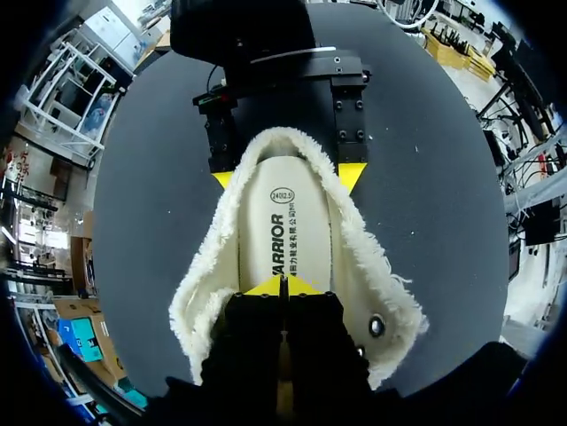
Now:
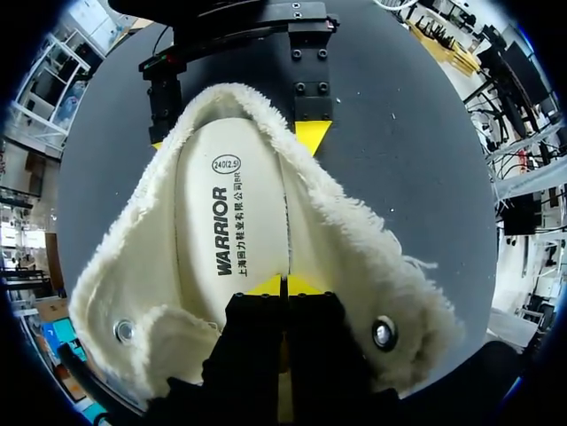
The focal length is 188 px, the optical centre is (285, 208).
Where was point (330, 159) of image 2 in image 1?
[364, 192]
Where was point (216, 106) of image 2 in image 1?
[273, 145]
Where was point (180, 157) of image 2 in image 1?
[245, 190]
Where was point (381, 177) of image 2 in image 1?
[406, 204]
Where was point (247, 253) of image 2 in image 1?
[298, 267]
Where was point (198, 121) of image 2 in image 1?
[259, 158]
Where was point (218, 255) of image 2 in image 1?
[274, 268]
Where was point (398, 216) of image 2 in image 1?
[418, 238]
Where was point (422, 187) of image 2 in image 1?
[441, 211]
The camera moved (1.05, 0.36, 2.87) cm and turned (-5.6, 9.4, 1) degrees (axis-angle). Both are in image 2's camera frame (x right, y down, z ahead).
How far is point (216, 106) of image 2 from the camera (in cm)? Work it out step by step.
Match in image 1: (273, 145)
Lens distortion: too large to triangulate
Depth ~ 9.3 cm
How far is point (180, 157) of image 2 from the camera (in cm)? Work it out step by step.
Match in image 1: (245, 190)
Lens distortion: too large to triangulate
Depth ~ 9.5 cm
